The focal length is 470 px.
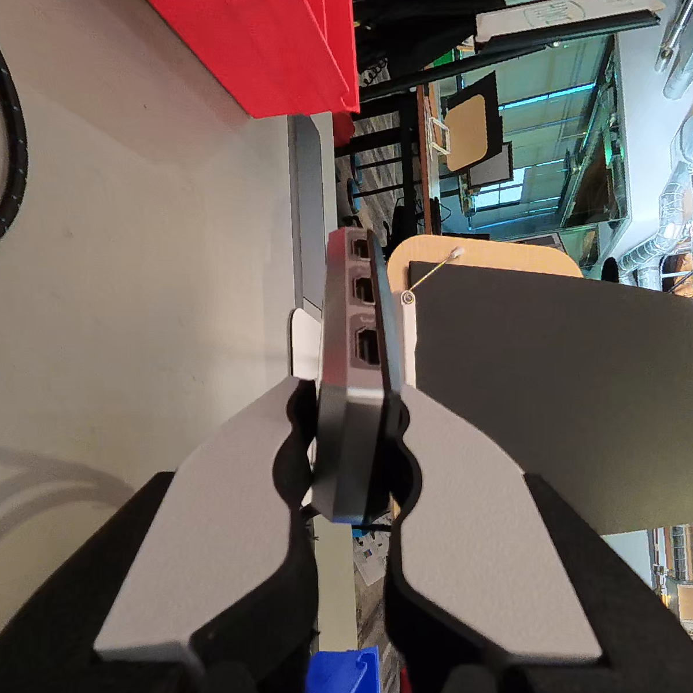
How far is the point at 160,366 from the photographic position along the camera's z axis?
1.003 ft

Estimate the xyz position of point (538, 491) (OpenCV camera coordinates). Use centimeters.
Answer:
(3.7, 2.9, 8.5)

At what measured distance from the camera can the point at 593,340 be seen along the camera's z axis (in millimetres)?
531

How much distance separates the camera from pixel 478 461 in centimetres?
9.3

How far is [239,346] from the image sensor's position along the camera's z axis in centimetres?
40.7

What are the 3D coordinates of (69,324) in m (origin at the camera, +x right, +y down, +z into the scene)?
(-0.139, -0.007, 0.243)

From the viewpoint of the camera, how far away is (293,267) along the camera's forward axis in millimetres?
556

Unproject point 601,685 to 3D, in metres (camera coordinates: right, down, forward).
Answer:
(0.033, 0.043, 0.052)

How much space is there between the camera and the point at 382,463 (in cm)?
10.0

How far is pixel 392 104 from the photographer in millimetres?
2932

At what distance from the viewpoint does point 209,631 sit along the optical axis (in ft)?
0.19

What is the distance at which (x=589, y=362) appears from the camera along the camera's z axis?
1.714ft
